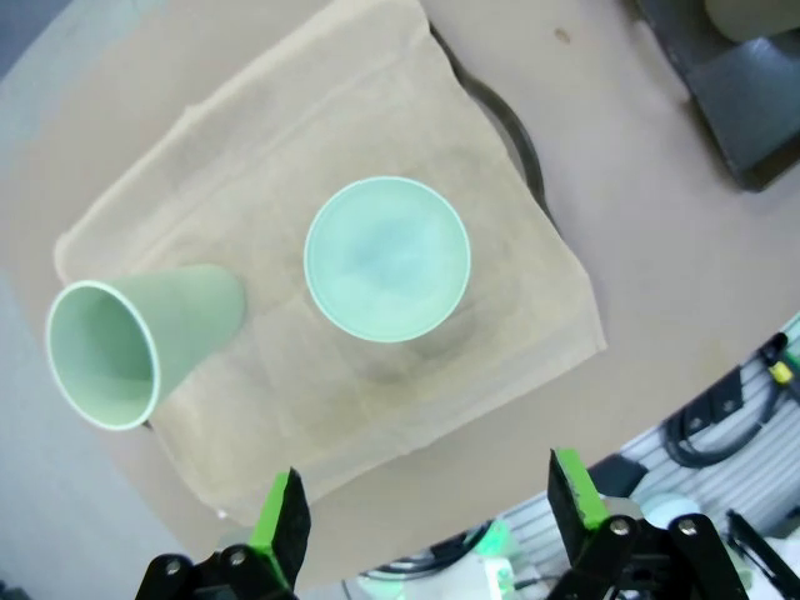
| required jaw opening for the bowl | 4.5in |
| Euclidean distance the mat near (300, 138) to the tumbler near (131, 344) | 8.1in |
